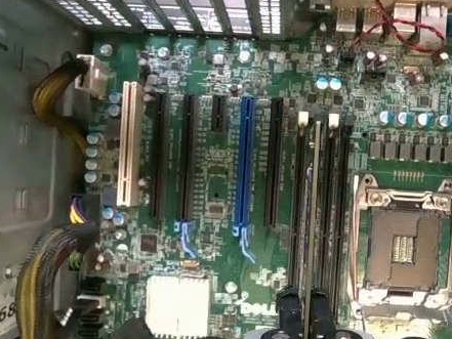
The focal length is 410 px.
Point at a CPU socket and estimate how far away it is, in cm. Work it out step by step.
Position in the image: (405, 248)
Edges: (402, 305), (407, 190)
Apparent size = √((407 − 402)² + (305 − 190)²) = 115 px
Actual size ≈ 8.1 cm
Distance from the camera = focal length × actual size ÷ apparent size = 410 × 8.1 ÷ 115 = 28.9 cm
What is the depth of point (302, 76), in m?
0.286
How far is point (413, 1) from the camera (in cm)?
25.3
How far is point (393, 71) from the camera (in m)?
0.284
